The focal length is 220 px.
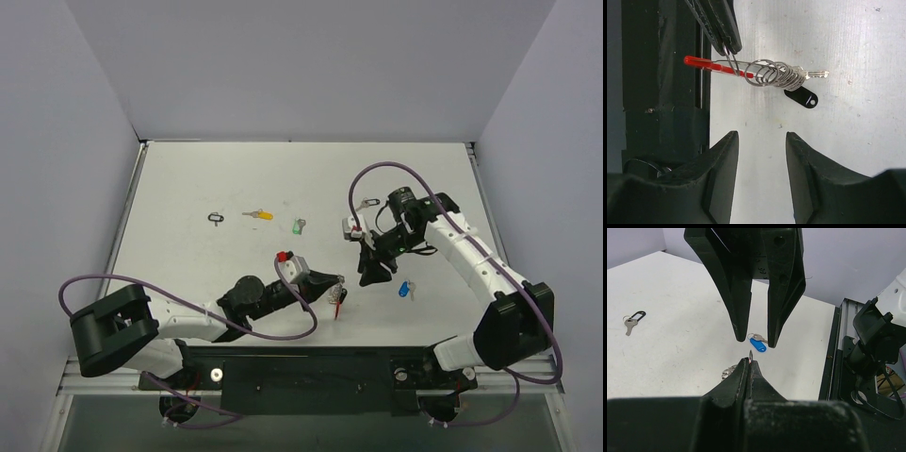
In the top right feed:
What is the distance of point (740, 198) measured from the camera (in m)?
0.32

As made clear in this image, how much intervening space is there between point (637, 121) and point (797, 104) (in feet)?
0.86

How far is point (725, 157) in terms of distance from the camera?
10.4 centimetres

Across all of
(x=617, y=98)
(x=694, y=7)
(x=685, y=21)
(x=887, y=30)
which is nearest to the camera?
(x=694, y=7)

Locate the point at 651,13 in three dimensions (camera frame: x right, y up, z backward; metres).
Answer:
(-0.162, 0.154, -0.337)

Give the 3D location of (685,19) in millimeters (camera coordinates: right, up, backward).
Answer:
(-108, 139, -325)

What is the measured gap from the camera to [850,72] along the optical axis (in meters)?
0.27

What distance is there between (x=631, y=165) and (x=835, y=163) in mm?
369

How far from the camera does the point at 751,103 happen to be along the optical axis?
30.6 cm

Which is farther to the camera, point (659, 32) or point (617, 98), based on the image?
point (617, 98)

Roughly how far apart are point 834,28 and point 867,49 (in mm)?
49

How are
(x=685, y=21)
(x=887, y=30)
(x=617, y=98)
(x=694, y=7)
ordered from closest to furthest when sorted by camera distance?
1. (x=694, y=7)
2. (x=887, y=30)
3. (x=685, y=21)
4. (x=617, y=98)

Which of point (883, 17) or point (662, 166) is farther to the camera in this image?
point (662, 166)

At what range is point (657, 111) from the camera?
1.138ft

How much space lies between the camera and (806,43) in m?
0.28

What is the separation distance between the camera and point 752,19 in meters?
0.30

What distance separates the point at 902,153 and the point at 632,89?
1.327 ft

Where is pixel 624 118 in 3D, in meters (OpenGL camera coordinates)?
(-0.220, -0.011, -0.365)

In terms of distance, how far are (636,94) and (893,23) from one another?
38.4cm

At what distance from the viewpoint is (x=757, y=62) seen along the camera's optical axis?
294mm

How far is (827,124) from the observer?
280 mm

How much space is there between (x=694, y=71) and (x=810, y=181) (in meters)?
0.29
